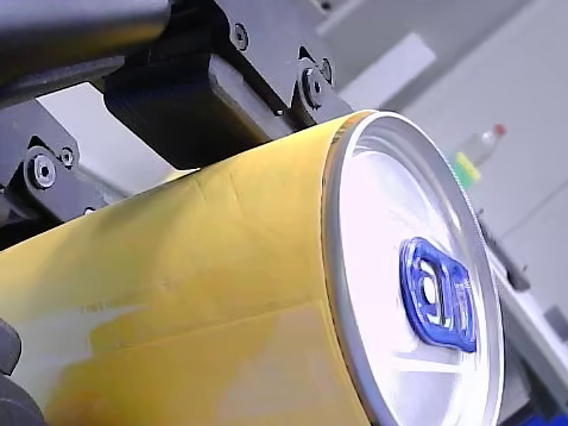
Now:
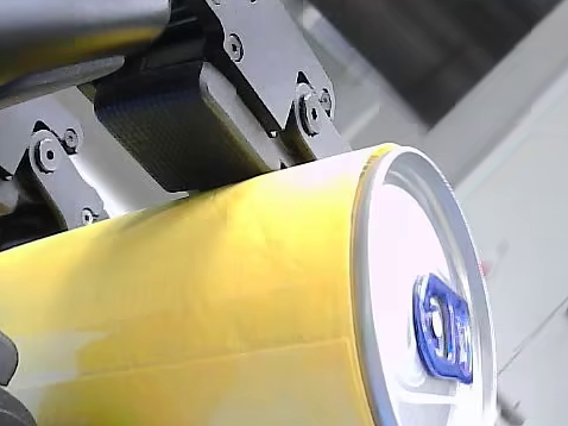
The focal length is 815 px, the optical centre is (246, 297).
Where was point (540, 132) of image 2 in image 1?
[567, 4]
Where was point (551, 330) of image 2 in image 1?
[564, 199]
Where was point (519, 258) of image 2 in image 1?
[538, 122]
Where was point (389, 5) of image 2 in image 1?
out of view
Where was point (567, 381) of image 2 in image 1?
out of view
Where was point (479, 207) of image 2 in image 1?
[502, 67]
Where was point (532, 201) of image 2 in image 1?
[555, 69]
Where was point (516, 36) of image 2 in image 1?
out of view
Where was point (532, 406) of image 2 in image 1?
[540, 270]
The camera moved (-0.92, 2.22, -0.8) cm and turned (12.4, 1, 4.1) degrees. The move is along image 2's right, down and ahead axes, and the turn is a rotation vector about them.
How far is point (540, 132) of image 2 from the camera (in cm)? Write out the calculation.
In image 1: (567, 4)
Lens distortion: too large to triangulate
Depth: about 230.9 cm
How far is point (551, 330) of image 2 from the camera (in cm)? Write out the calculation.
In image 1: (564, 199)
Lens distortion: too large to triangulate
Depth: about 233.5 cm
